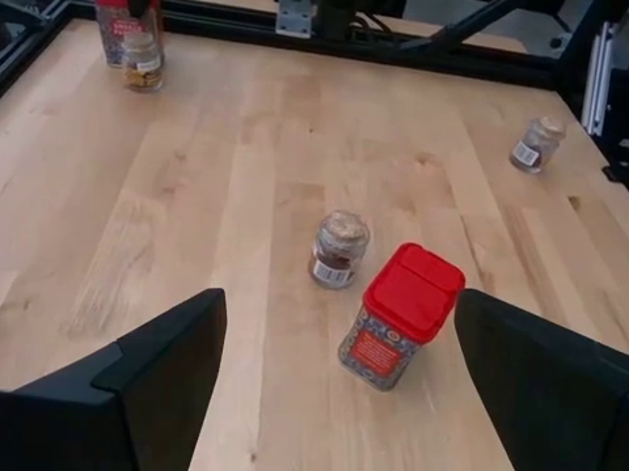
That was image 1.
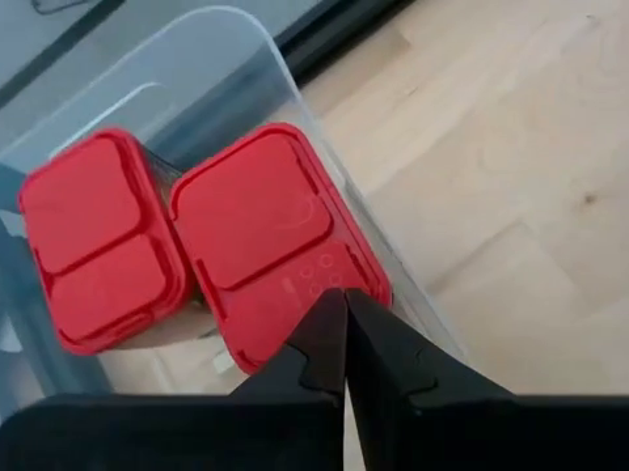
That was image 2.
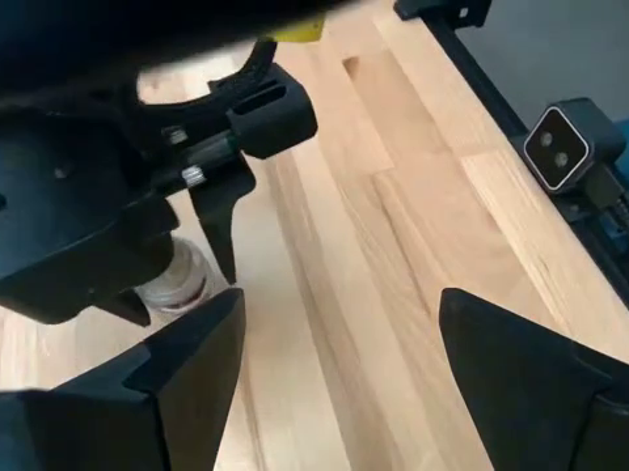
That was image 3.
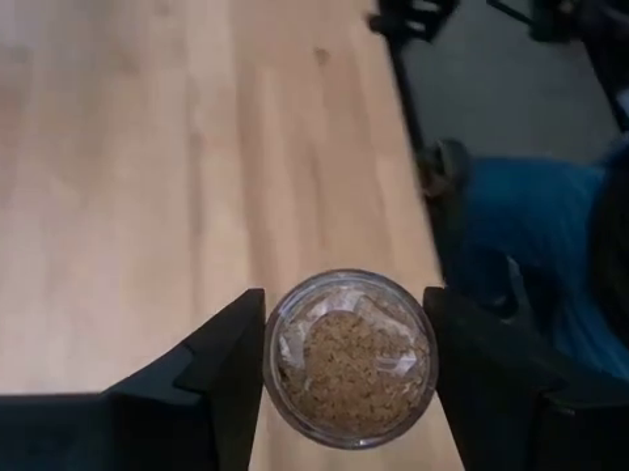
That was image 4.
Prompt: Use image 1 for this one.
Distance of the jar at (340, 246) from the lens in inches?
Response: Approximately 12.4 inches

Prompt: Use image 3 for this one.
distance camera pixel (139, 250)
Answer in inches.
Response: Approximately 5.0 inches

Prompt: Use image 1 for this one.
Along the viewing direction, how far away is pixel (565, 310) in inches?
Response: Approximately 14.7 inches

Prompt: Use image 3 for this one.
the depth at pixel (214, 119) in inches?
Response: Approximately 6.6 inches

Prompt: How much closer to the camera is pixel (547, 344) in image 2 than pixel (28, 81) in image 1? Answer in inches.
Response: 11.4 inches

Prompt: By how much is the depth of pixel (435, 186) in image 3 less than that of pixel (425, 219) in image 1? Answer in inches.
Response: 4.5 inches

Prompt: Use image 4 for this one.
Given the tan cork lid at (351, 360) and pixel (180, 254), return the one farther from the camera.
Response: Pixel (180, 254)

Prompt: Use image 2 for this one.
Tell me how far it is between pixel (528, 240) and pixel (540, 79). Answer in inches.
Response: Approximately 2.8 inches

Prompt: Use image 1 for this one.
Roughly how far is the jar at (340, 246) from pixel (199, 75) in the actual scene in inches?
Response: Approximately 13.4 inches

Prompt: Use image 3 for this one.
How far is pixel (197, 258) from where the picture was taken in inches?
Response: Approximately 9.0 inches

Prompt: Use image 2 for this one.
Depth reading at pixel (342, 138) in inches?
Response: Approximately 8.0 inches

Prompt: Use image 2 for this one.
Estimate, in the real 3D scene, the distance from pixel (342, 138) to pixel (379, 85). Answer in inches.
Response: Approximately 1.2 inches

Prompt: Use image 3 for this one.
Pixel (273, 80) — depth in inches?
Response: Approximately 6.7 inches

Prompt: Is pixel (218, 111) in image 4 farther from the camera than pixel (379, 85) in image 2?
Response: Yes

